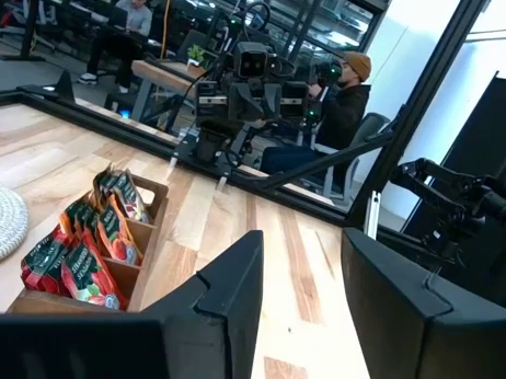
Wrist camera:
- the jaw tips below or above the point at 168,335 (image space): above
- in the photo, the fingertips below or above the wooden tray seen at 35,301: above
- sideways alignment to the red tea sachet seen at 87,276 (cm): 15 left
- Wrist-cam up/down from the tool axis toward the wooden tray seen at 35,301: down
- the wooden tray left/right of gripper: left
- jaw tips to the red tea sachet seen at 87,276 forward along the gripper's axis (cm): 12
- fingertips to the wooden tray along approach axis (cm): 8
